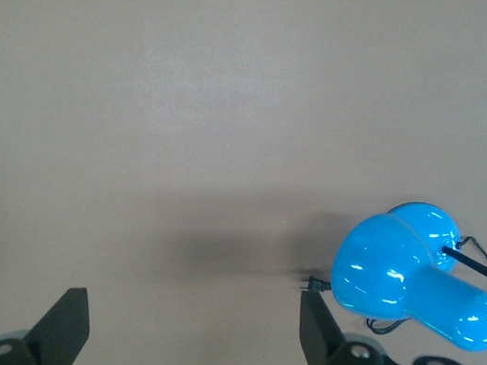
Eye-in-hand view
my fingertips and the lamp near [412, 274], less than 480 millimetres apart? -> yes
